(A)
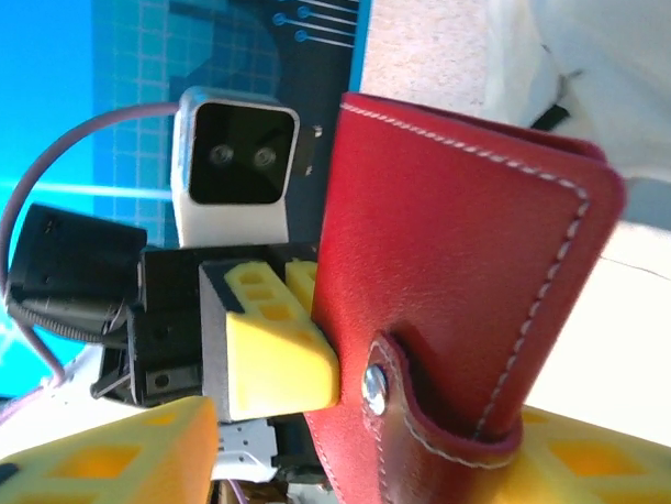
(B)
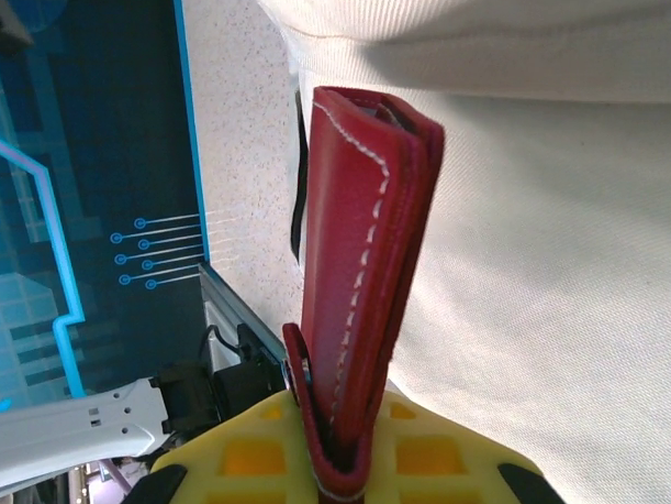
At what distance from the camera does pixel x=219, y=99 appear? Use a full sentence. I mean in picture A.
The estimated depth of pixel x=219, y=99 from the camera is 16.1cm.
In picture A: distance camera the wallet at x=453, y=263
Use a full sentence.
The distance from the camera to the wallet at x=453, y=263 is 6.9cm.
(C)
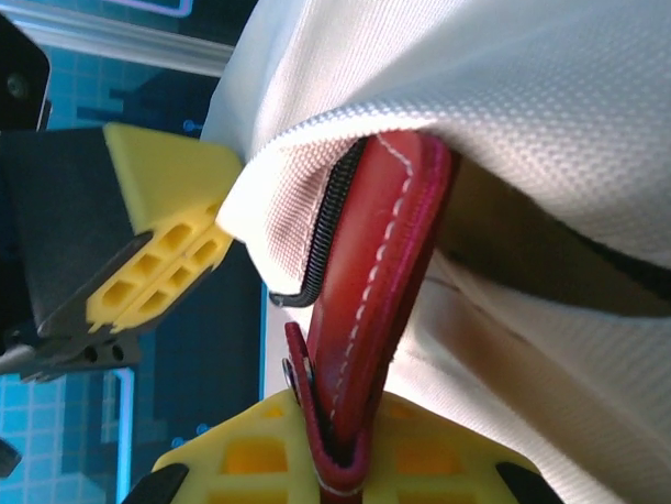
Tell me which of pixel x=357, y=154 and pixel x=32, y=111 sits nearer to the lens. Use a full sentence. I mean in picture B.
Between pixel x=357, y=154 and pixel x=32, y=111, the lens is nearest to pixel x=357, y=154.
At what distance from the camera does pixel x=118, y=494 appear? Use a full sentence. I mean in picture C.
The z-distance from the camera to pixel x=118, y=494 is 67.2cm.
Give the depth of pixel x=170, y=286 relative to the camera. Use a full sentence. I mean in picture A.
Pixel x=170, y=286 has a depth from the camera of 17.1cm.
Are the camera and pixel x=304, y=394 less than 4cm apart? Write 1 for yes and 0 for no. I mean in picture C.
0
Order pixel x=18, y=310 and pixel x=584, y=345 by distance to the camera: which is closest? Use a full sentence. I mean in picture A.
Weighing pixel x=18, y=310 against pixel x=584, y=345 for camera distance, the nearer is pixel x=18, y=310.
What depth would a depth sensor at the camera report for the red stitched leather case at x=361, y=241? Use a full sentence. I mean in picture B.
The distance between the lens and the red stitched leather case at x=361, y=241 is 5.9cm.
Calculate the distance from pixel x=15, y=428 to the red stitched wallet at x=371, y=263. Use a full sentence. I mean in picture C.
Taking depth into account, pixel x=15, y=428 and the red stitched wallet at x=371, y=263 are 79.0cm apart.
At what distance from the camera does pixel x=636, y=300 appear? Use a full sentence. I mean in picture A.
The image puts pixel x=636, y=300 at a depth of 21.2cm.
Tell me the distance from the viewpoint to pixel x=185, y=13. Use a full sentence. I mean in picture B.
Pixel x=185, y=13 lies at roughly 56.2cm from the camera.
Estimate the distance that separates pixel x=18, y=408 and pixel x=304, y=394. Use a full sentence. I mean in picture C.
A string stretched from pixel x=18, y=408 to pixel x=304, y=394 would measure 75.8cm.
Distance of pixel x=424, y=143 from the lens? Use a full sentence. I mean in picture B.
Measured from the camera, pixel x=424, y=143 is 5.3cm away.
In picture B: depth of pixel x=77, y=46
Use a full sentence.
The depth at pixel x=77, y=46 is 59.1cm.
